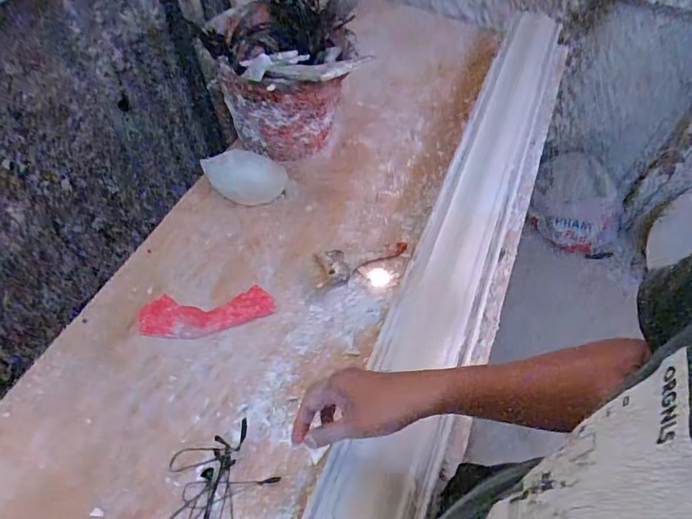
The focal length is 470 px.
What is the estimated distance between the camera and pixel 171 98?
1.447m

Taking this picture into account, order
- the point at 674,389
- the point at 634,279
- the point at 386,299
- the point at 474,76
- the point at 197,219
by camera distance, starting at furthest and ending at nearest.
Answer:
the point at 634,279 > the point at 474,76 > the point at 197,219 > the point at 386,299 > the point at 674,389

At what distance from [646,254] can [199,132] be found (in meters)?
1.695

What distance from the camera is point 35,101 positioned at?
1061 mm

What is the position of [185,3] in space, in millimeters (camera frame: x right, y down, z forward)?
(-415, -665, 1245)

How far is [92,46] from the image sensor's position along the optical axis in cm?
116.6

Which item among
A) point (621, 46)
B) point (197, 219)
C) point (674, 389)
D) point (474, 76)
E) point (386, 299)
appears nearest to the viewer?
point (674, 389)

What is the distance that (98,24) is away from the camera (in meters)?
1.144

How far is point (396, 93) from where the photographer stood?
1.011m

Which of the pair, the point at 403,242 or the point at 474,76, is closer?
the point at 403,242

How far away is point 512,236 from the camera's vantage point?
2.755 ft

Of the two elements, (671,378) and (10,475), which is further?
(10,475)

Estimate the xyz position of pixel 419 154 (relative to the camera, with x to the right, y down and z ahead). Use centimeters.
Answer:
(15.2, -21.6, 97.0)

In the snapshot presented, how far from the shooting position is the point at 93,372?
68.6 centimetres

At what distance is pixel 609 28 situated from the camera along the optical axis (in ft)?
4.531

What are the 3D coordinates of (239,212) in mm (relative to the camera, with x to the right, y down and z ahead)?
(-194, -86, 872)

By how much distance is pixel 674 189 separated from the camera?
60.71 inches

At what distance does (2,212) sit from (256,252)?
67.3 centimetres

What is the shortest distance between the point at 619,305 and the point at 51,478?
193.1 cm

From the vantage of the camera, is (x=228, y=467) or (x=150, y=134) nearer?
(x=228, y=467)

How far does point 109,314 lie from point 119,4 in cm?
82.2

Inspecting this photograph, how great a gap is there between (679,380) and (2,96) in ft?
3.928

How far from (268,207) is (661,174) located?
1517 mm
